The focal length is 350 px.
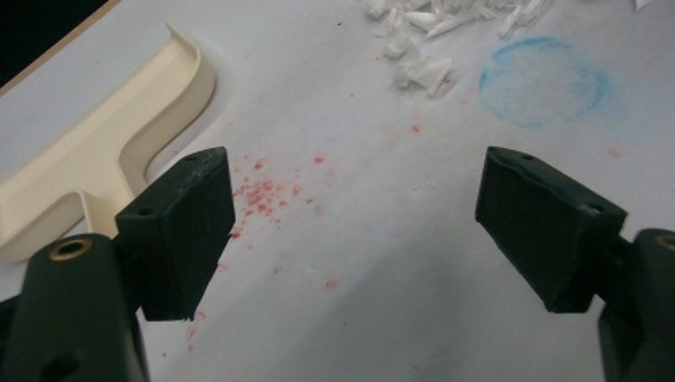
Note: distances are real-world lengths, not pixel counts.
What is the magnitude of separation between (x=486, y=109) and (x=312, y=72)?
0.095m

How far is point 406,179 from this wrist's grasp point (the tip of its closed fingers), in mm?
41

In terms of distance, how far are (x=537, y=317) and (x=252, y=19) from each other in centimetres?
24.2

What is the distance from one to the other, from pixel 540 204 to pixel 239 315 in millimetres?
113

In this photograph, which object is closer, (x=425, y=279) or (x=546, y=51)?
(x=425, y=279)

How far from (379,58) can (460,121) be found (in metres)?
0.061

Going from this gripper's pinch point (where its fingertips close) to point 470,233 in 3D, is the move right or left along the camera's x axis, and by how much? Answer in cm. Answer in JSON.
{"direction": "right", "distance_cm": 4.2}

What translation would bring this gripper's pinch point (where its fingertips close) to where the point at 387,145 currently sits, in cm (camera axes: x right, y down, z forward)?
(1.7, -1.5, 4.4)

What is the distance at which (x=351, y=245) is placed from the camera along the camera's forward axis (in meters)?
0.135

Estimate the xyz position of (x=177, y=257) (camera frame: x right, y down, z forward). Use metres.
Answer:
(-0.035, 0.014, 0.076)

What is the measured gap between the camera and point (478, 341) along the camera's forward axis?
106mm

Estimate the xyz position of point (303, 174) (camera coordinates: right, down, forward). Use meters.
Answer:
(-0.016, -0.008, 0.160)

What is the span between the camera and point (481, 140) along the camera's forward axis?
138 millimetres

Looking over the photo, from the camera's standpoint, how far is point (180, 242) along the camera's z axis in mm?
77

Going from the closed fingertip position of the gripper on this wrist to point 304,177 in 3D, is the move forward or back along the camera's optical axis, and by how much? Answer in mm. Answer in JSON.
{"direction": "forward", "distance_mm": 51}

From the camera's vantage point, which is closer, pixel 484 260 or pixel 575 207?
pixel 575 207

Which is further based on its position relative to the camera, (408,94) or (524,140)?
(408,94)

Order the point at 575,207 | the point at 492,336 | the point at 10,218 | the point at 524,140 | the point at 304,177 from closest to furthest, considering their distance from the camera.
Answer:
the point at 575,207 → the point at 492,336 → the point at 524,140 → the point at 304,177 → the point at 10,218

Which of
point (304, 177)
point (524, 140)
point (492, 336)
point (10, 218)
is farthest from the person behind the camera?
point (10, 218)

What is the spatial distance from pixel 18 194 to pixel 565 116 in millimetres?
320

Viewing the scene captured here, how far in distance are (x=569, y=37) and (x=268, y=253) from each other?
0.519ft

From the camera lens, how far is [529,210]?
8.1 cm

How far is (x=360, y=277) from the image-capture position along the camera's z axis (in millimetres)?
128

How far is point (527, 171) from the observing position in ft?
0.270

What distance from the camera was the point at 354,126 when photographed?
163mm

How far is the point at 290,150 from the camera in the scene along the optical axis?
0.169 metres

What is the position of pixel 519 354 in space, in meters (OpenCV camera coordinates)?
(0.054, 0.048, 0.101)
